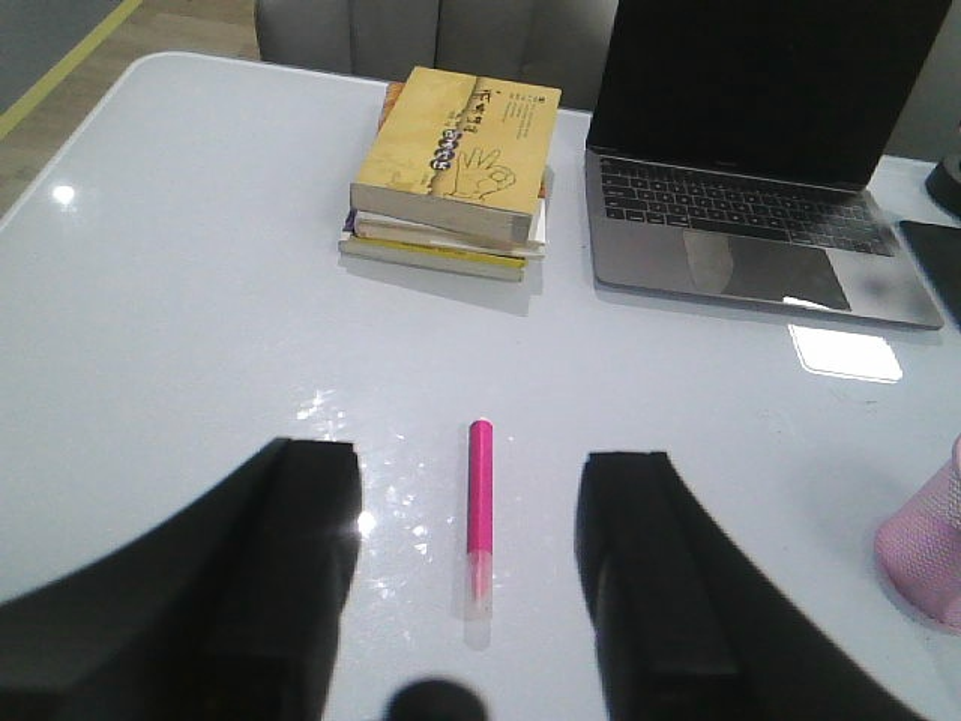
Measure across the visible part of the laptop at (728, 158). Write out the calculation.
Physical size ≈ 29.8 cm
Endpoints: (586, 156), (875, 162)
Apparent size = √((875 - 586)² + (162 - 156)²) = 289 px
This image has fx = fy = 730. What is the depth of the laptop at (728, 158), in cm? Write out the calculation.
Depth = focal length × physical size / apparent size = 730 × 29.8 / 289 = 75.3 cm
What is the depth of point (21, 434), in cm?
44.9
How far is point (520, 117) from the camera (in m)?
0.664
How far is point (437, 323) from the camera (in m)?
0.563
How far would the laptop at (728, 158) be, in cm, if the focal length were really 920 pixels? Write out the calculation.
Depth = focal length × physical size / apparent size = 920 × 29.8 / 289 = 94.9 cm
